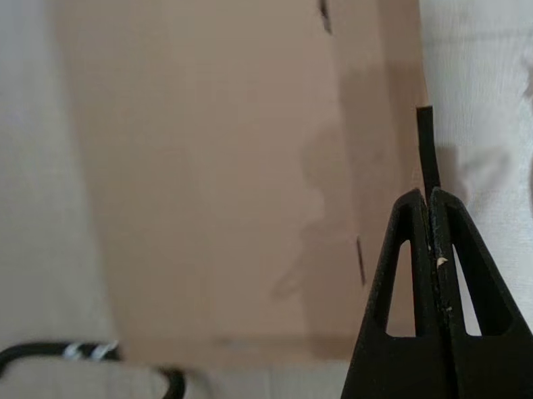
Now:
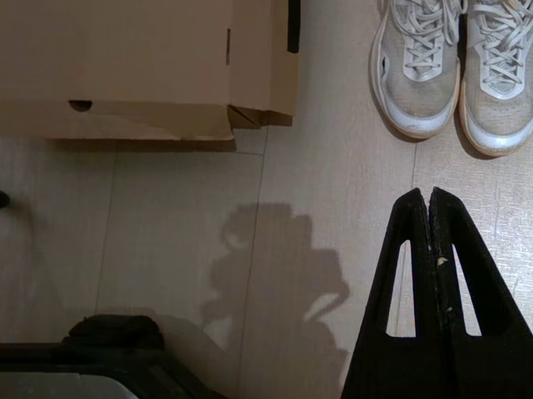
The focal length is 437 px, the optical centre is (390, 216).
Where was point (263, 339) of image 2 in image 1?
out of view
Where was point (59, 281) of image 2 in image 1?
out of view
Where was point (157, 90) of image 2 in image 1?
[296, 314]
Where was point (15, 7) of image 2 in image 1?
[147, 232]
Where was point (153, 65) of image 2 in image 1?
[285, 287]
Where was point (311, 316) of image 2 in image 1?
out of view
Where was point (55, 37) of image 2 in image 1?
[187, 262]
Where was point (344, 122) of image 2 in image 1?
[508, 271]
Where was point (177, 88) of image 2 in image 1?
[316, 312]
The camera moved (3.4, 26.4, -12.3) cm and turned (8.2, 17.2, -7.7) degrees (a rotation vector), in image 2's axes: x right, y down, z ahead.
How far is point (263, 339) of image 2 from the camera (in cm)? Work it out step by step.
Match in image 1: out of view, so can't triangulate
Estimated depth ≈ 58.6 cm
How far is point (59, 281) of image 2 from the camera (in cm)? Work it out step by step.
Match in image 1: out of view, so can't triangulate
Estimated depth ≈ 59.3 cm
